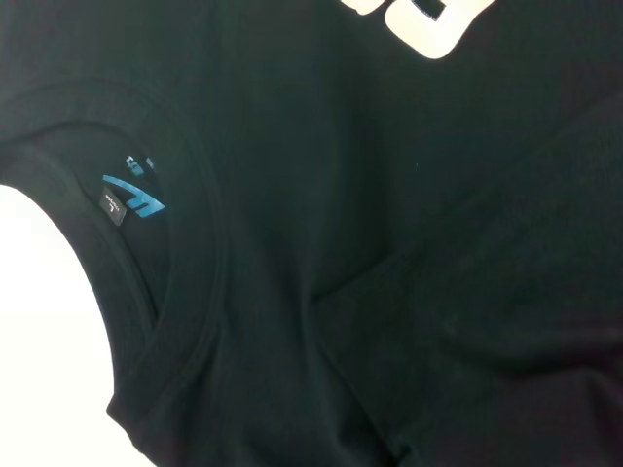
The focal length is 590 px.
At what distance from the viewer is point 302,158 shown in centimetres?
26.9

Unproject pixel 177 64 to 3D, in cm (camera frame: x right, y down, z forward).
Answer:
(-7.1, -8.6, 30.1)

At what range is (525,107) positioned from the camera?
232 millimetres

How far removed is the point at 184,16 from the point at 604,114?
0.666ft

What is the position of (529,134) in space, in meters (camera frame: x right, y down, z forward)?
(0.083, -0.039, 0.232)

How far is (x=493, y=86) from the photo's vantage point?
0.777ft

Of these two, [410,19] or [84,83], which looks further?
[84,83]

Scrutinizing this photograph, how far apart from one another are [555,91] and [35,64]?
273 mm

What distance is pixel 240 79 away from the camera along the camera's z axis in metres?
0.285

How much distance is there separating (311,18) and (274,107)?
43 mm

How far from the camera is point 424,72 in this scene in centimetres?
24.9

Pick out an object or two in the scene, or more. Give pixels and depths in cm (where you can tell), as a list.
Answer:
- collar (186, 322)
- lettering (428, 23): 24.6 cm
- label (131, 195): 30.8 cm

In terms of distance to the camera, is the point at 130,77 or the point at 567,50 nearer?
the point at 567,50

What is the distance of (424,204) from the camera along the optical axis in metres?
0.247

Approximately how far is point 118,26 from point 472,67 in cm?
19.0

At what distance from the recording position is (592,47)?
0.726 ft

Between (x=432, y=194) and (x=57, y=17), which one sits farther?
(x=57, y=17)

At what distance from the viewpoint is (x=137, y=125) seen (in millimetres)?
305
